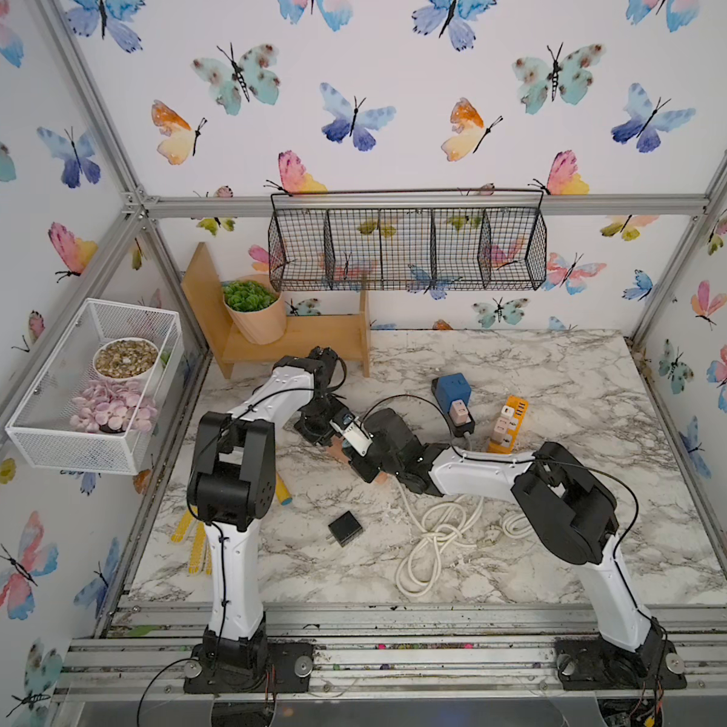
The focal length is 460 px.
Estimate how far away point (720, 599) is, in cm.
82.5
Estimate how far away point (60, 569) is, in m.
0.75
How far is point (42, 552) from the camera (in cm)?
72.5
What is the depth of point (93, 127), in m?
0.81
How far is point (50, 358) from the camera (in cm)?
66.0
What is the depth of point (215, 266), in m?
1.09
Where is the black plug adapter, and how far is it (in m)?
(344, 527), 0.880 m
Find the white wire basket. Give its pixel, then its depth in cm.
(109, 403), 63.2 cm
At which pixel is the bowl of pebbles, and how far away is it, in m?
(128, 358), 0.725 m
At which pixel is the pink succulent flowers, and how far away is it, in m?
(103, 405), 0.631 m
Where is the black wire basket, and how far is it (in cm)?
(497, 239), 100.1 cm
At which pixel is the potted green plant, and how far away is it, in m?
(255, 305), 1.034 m
